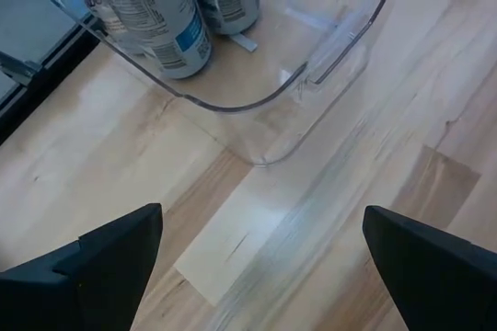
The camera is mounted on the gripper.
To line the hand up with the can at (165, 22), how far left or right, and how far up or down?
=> Left by 6.2 centimeters, up by 8.1 centimeters.
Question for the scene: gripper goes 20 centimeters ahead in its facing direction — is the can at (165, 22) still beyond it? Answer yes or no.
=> No.
